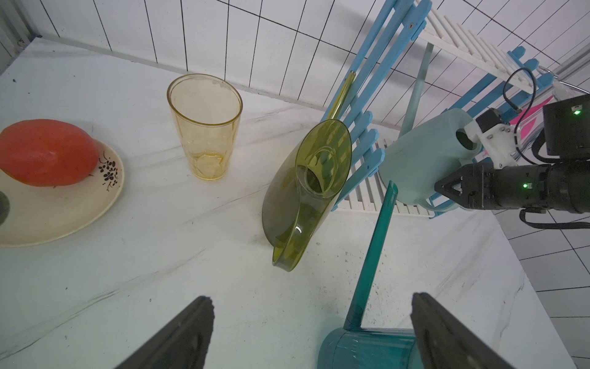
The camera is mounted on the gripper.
Question: What's the depth of the dark teal watering can seen at (373, 243) in this frame? (Unit: centimetres)
Answer: 25.3 cm

Question: What depth would a depth sensor at the camera report for the pale mint green watering can seen at (421, 160)? (Unit: centimetres)
Answer: 39.3 cm

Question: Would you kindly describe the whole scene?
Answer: A white marble-patterned surface in front of a white tiled wall holds a plate with a red item, a clear yellowish cup, and watering cans in olive and teal. On the right, a black robotic gripper is next to a pale mint watering can at a blue and white slatted rack. Dark gripper fingers also show along the bottom edge.

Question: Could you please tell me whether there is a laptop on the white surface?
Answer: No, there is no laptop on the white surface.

Question: does the camera sit more than 10 cm from the translucent olive-yellow watering can seen at (303, 188)
True or false?
Answer: True

Question: What's the camera's distance to the spot at (245, 232)? (Unit: centimetres)
Answer: 33.1 cm

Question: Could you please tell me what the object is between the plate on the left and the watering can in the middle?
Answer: A transparent yellowish cup.

